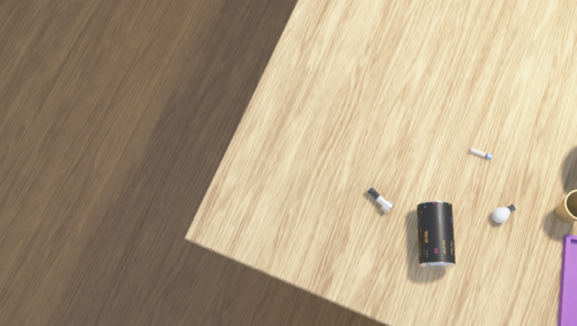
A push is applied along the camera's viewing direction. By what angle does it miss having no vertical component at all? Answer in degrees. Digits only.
73
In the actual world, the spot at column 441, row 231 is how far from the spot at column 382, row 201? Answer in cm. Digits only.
12.8
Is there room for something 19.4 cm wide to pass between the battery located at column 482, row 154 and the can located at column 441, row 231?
no
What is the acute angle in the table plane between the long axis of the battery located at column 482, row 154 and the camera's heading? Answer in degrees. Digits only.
64
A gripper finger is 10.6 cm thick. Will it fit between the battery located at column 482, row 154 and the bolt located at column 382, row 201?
yes
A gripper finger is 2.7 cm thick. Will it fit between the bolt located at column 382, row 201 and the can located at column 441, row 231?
yes
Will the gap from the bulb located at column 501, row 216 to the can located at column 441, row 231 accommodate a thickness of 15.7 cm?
no
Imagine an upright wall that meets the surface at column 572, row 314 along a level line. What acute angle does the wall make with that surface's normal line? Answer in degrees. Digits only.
0
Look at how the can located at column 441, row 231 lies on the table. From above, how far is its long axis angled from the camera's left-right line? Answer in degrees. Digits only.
89
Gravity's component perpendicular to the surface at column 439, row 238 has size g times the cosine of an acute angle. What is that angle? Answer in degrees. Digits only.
0
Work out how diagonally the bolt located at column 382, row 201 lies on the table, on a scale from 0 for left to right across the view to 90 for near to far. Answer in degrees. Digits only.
46
